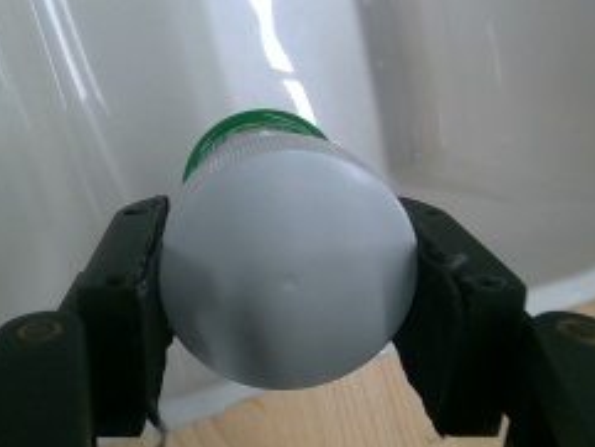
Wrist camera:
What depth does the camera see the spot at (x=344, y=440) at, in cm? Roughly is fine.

Estimated at 28 centimetres.

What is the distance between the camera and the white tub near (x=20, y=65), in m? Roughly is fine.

0.21 metres or so.

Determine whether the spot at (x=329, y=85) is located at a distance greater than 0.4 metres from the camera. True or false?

false

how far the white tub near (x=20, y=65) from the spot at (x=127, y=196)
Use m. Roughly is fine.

It's about 0.07 metres.

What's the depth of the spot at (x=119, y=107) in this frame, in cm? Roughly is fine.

Roughly 22 centimetres.

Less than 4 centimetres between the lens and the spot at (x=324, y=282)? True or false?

false

